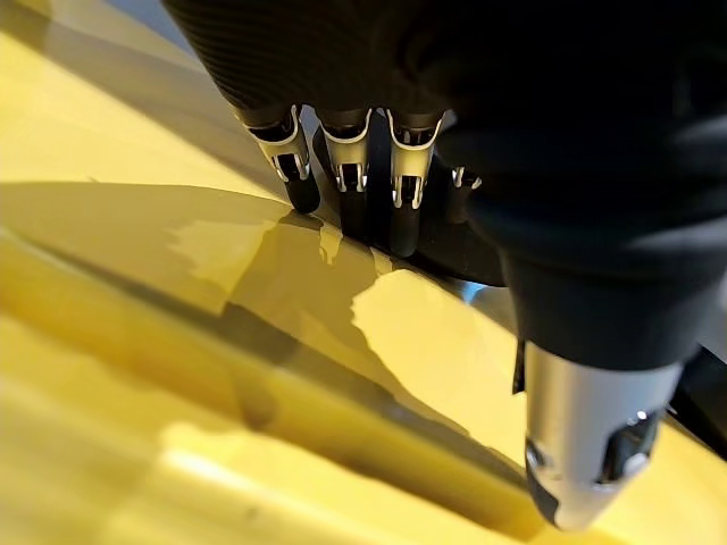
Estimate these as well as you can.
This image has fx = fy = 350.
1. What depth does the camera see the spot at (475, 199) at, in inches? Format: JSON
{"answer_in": 2.4}
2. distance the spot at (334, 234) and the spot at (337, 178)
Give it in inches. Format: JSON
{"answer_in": 1.0}
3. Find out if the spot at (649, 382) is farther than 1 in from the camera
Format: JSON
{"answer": true}
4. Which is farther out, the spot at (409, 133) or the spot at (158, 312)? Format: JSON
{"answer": "spot at (409, 133)"}
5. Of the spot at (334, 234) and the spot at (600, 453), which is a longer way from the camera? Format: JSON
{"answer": "spot at (334, 234)"}
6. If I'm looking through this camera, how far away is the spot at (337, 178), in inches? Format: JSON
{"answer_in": 6.2}
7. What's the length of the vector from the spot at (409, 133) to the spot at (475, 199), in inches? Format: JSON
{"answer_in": 3.1}
